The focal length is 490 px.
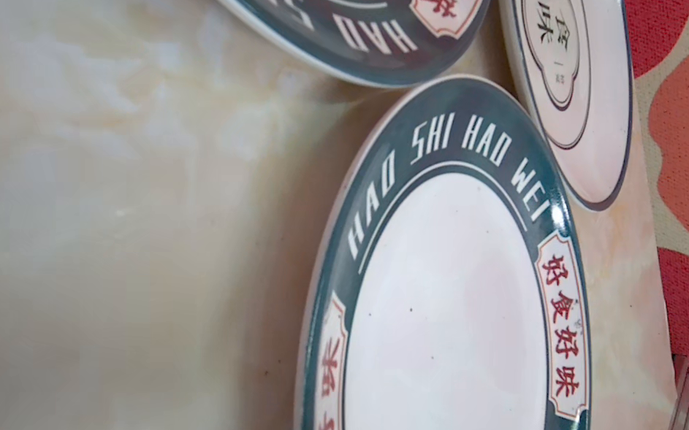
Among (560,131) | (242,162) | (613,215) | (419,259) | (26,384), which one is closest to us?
(26,384)

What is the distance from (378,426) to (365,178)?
6.5 cm

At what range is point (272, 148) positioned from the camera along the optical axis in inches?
4.67

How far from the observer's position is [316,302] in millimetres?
100

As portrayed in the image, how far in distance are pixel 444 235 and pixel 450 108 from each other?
0.04 metres

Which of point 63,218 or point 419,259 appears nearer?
point 63,218

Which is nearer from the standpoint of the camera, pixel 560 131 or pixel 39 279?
pixel 39 279

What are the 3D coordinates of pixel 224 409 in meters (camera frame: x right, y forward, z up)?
(-0.026, 0.104, -0.040)

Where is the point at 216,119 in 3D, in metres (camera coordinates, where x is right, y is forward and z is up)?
(-0.028, 0.107, 0.019)

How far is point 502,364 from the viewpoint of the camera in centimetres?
19.3

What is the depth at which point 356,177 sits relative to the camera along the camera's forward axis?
0.373 ft

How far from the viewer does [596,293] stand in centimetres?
30.3

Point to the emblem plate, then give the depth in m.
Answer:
[566,4], 0.276 m

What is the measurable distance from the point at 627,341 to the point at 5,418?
0.37 meters

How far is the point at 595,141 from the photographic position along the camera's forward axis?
11.71 inches

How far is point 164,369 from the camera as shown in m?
0.09

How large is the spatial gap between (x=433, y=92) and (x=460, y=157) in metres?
0.03

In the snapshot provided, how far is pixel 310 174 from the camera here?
129 millimetres
